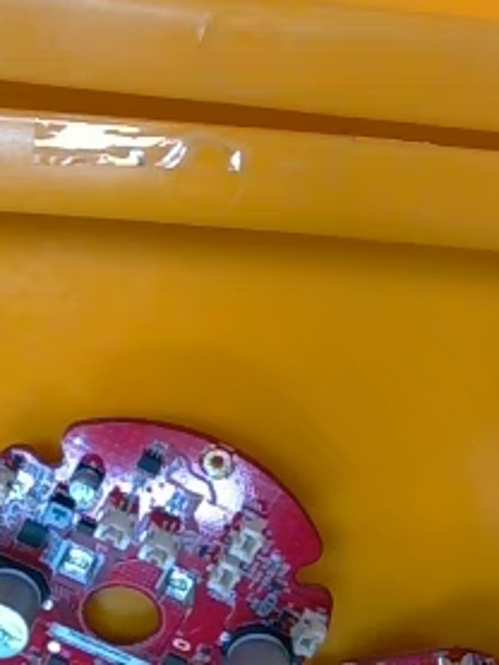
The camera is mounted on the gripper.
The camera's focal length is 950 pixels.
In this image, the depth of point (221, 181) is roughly 147 mm.
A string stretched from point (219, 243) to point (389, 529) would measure 82 mm.
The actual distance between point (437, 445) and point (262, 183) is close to 104 mm.
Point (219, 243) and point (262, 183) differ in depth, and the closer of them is point (262, 183).
